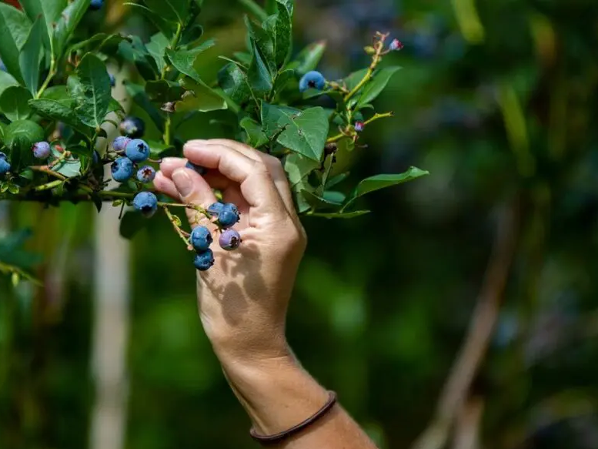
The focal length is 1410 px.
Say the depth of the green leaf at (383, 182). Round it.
0.85 m
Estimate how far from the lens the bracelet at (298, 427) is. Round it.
0.94 m
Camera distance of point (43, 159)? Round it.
0.85 m
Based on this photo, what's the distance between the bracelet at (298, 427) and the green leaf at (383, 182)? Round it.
0.19 m
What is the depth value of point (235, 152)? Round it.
0.88 m
